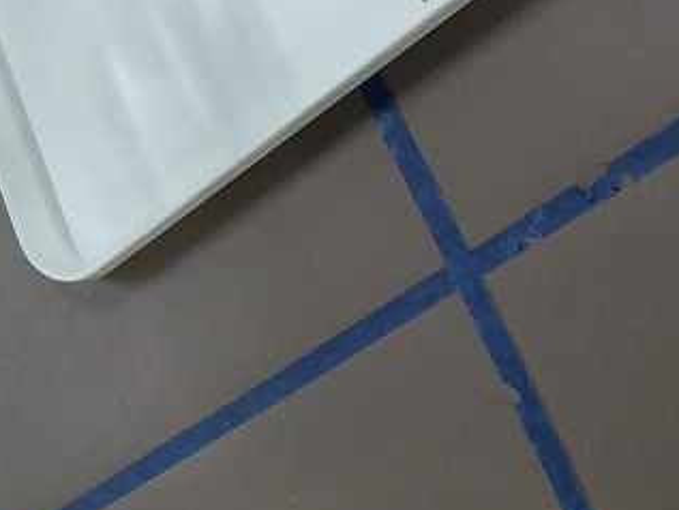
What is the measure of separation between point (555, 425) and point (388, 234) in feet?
0.293

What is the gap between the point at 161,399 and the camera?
399mm

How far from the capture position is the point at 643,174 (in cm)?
29.8

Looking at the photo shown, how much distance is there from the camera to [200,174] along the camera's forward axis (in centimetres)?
39.4

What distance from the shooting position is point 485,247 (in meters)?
0.326

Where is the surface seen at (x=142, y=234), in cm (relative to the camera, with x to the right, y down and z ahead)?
(-7.5, -0.7, 39.5)

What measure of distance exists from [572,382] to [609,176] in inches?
2.58

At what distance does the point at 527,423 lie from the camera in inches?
12.28

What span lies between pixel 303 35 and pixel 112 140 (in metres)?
0.098

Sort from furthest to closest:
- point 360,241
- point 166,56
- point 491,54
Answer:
point 166,56 → point 360,241 → point 491,54

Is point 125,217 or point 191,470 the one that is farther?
point 125,217

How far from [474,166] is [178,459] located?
0.165 m

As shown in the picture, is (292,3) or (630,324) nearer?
(630,324)

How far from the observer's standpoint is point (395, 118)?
349 mm

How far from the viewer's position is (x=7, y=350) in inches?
17.68

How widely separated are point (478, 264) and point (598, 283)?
42 mm

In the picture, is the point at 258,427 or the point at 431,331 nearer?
the point at 431,331

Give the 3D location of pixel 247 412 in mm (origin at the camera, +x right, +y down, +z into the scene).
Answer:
(-34, 59, 375)

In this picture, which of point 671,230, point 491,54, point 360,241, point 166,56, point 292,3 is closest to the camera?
point 671,230

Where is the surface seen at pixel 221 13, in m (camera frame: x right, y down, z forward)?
(-0.044, -0.091, 0.394)

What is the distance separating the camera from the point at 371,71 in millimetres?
349

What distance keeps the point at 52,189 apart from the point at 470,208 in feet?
0.637

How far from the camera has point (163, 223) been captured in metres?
0.391
